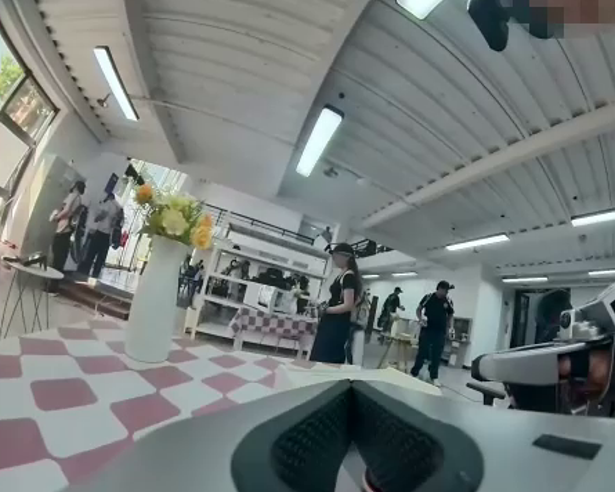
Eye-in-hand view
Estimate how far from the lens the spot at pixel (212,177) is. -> The spot at pixel (212,177) sits about 3.97 meters away.
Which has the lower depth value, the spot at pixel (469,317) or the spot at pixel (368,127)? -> Looks like the spot at pixel (368,127).
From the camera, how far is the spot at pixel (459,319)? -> Somewhere near 4.31 meters.
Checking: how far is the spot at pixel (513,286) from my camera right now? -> About 4.26 meters.
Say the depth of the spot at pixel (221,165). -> Maybe 3.81 meters.
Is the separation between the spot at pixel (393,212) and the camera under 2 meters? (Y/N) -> N
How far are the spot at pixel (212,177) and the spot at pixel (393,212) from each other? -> ~3.44 meters
